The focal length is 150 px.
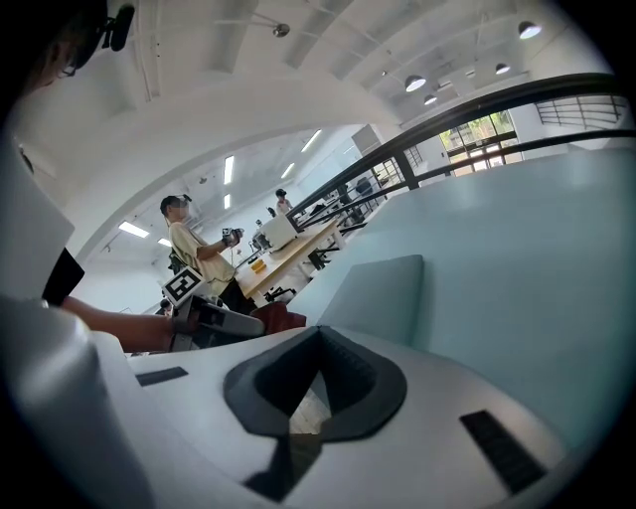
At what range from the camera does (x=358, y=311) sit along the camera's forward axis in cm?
21.3

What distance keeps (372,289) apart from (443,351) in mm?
141

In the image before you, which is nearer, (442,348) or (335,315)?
(442,348)

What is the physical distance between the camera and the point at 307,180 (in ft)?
18.91

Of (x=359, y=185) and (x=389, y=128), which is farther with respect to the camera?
(x=389, y=128)

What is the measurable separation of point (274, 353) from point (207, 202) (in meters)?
6.61

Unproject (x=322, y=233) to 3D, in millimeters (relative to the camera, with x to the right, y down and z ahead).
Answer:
(12, -133, 1039)

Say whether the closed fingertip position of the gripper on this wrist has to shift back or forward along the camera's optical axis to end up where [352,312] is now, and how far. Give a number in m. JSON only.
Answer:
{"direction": "forward", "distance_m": 0.111}

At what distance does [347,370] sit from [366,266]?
247 millimetres

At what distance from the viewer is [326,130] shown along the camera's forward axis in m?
4.39

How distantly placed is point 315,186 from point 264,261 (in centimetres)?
525.1

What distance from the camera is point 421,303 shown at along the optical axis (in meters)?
0.17

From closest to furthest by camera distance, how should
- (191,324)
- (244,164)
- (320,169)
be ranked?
(191,324)
(244,164)
(320,169)

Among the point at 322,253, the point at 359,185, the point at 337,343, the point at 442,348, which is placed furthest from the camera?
the point at 359,185

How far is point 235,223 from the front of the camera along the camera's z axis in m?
5.37

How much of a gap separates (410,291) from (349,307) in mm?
97

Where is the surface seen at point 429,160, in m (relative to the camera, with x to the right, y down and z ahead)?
(4.582, -3.853, 4.895)

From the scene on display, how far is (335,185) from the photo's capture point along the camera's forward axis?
102.3 centimetres

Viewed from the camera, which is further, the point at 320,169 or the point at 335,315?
the point at 320,169

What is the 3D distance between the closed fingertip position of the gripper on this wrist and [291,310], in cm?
25.3

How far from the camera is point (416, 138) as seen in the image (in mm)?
513

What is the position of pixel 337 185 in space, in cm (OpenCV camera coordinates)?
(11.9, -47.9, 101.9)

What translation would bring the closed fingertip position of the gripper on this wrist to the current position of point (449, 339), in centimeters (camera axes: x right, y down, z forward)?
(13.6, 3.4, 0.3)

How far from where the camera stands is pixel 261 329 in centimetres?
19.1

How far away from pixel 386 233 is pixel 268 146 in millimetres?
5099

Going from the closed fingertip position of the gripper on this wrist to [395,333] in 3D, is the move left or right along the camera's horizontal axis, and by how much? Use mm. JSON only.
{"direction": "right", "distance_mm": 93}

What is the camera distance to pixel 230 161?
2871mm
